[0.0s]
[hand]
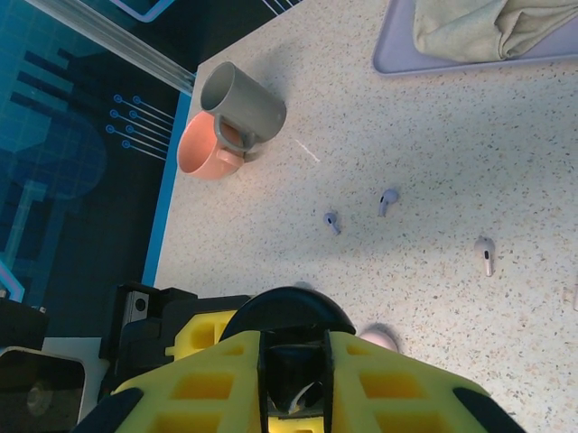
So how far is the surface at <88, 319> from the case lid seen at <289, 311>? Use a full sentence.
The direct distance between the surface at <88, 319> and the case lid seen at <289, 311> works out to 71.9 cm.

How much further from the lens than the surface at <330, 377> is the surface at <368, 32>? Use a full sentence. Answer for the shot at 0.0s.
Relative to the surface at <330, 377>, the surface at <368, 32> is further back by 43.3 cm.

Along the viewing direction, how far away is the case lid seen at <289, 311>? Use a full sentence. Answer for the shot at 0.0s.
From where the picture was taken, the case lid seen at <289, 311> is about 11.3 cm away.

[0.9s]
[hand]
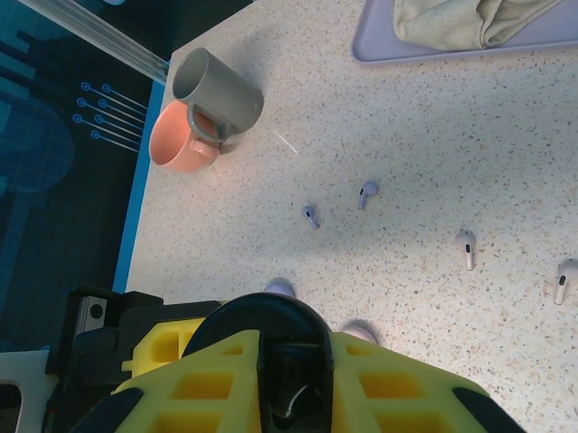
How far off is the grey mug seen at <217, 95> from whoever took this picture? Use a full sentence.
The distance from the camera to the grey mug seen at <217, 95> is 49.0 cm.

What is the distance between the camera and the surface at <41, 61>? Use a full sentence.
The surface at <41, 61> is at a depth of 66.8 cm.

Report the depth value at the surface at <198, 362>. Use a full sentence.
Judging by eye, the surface at <198, 362> is 7.3 cm from the camera.

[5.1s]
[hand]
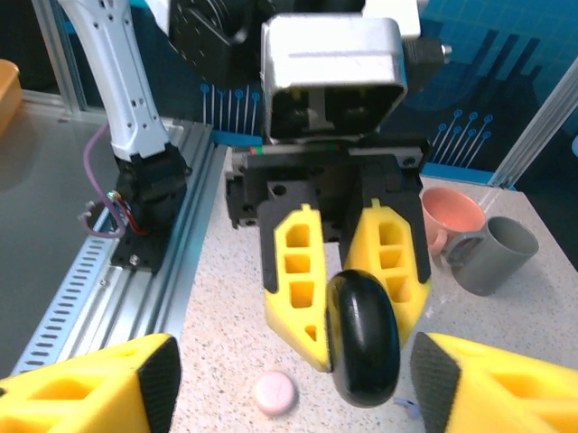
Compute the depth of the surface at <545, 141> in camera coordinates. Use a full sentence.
The depth of the surface at <545, 141> is 79.1 cm.

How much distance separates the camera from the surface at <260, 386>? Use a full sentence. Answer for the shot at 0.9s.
Relative to the camera, the surface at <260, 386> sits at a depth of 7.3 cm.

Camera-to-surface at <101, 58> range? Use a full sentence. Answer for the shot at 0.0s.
The surface at <101, 58> is at a depth of 75.2 cm.

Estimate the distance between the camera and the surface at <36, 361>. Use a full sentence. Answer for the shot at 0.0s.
The distance from the camera to the surface at <36, 361> is 10.8 cm.

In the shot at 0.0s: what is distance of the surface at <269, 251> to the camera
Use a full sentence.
Along the camera's viewing axis, the surface at <269, 251> is 52.1 cm out.

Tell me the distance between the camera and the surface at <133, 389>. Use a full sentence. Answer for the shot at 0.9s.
The scene depth at the surface at <133, 389> is 6.3 cm.

